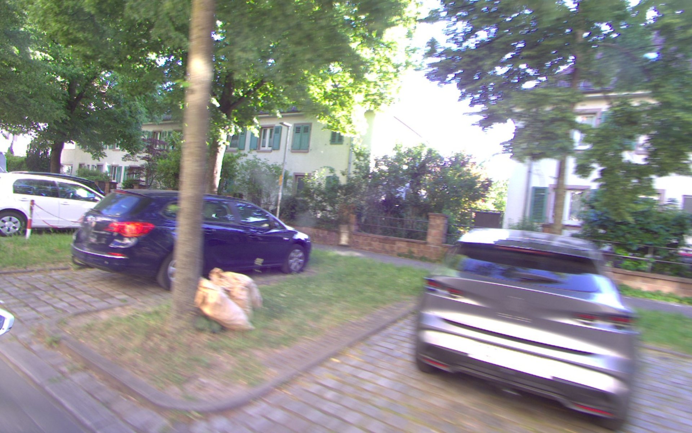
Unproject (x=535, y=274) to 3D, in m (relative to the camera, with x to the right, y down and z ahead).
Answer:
(1.48, 0.36, 2.80)

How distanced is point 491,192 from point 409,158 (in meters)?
7.11

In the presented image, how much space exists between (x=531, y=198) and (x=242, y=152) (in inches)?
657

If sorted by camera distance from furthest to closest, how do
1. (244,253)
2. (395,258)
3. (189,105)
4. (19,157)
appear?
(19,157) → (395,258) → (244,253) → (189,105)

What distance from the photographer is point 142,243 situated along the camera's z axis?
16.4ft

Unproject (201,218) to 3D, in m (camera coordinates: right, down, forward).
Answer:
(-1.43, -0.07, 3.49)

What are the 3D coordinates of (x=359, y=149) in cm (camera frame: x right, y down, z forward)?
(48, -312, 1502)

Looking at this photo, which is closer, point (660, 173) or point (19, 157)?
point (660, 173)

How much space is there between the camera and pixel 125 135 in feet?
64.6

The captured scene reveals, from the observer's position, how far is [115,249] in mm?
4801

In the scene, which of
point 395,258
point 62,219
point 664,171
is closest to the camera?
point 664,171

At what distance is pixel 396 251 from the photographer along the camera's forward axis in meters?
12.6

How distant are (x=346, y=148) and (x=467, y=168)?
240 inches

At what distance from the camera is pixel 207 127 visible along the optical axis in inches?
137

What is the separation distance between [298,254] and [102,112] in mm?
17475

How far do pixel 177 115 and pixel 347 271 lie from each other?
8.85 m

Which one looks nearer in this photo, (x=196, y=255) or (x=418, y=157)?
(x=196, y=255)

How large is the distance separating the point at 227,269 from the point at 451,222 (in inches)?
350

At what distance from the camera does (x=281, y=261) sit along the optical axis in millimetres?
7342

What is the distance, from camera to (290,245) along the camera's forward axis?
294 inches

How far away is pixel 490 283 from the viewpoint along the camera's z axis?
2.76 metres

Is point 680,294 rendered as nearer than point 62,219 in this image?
No

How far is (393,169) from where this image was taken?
44.0 ft
